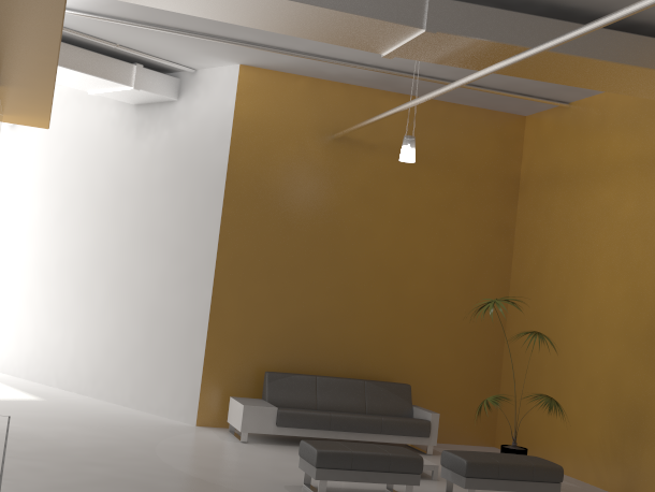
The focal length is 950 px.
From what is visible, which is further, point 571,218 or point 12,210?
point 12,210

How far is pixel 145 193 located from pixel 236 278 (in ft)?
6.72

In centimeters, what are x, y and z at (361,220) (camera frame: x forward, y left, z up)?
(1231, -44, 33)

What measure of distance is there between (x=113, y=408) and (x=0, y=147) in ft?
18.8

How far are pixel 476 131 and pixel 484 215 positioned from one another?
1.14m

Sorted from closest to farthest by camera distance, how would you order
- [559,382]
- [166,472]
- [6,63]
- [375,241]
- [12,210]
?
[6,63] < [166,472] < [559,382] < [375,241] < [12,210]

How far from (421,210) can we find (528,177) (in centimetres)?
154

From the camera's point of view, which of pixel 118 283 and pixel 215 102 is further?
pixel 118 283

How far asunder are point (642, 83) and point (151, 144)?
664cm

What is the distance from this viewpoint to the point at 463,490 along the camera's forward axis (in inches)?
370

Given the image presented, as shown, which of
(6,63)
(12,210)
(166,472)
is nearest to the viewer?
(6,63)

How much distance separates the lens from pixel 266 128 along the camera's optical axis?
11954 mm

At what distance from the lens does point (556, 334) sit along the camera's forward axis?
11.7 m

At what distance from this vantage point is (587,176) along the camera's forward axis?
11.4 metres

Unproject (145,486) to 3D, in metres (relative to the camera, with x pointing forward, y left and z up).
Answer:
(7.94, 1.51, -1.99)

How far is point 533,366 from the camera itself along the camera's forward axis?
12.1 metres

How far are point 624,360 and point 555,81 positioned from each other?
10.4 feet

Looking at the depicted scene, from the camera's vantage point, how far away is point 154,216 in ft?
41.6

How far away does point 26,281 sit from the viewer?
14.7 m

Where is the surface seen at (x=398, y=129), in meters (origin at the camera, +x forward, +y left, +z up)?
(12.49, -0.94, 1.53)

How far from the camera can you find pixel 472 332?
502 inches

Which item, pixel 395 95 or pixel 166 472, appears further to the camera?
pixel 395 95

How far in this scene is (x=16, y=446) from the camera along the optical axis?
902cm
